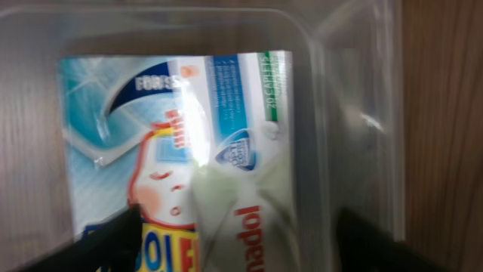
Give the lateral move that would center the gripper on the blue-and-white box at pixel (124, 143). -> 2.3 inches to the left
How far forward is the blue-and-white box at pixel (124, 143), measured from the fingertips along where the gripper points? -> about 1.5 inches
